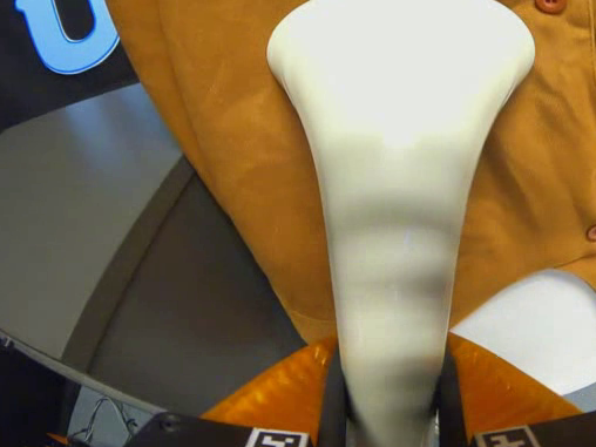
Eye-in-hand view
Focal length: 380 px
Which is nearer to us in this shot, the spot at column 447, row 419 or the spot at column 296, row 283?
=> The spot at column 447, row 419
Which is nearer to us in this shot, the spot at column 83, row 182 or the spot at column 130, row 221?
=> The spot at column 130, row 221
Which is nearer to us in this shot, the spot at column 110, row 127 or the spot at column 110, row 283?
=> The spot at column 110, row 283
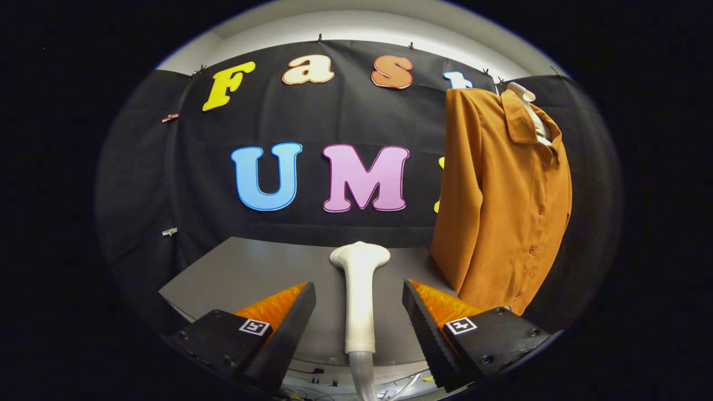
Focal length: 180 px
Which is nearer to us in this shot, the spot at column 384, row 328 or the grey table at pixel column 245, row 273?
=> The spot at column 384, row 328
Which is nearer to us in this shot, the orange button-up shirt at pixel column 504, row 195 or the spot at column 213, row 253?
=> The orange button-up shirt at pixel column 504, row 195
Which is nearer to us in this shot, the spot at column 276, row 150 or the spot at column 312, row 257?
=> The spot at column 312, row 257
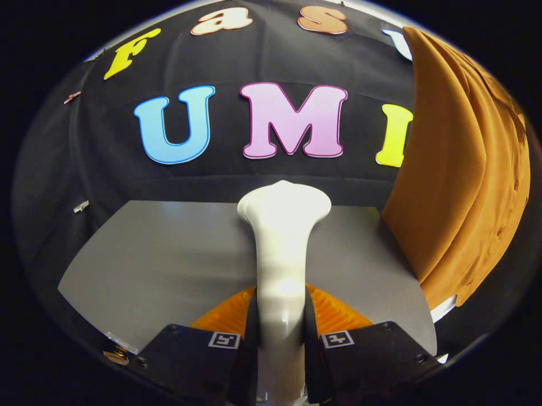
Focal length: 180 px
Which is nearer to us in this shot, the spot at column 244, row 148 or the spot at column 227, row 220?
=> The spot at column 227, row 220
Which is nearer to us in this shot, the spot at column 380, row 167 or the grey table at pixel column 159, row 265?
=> The grey table at pixel column 159, row 265
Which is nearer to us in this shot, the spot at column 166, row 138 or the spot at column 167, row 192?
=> The spot at column 166, row 138
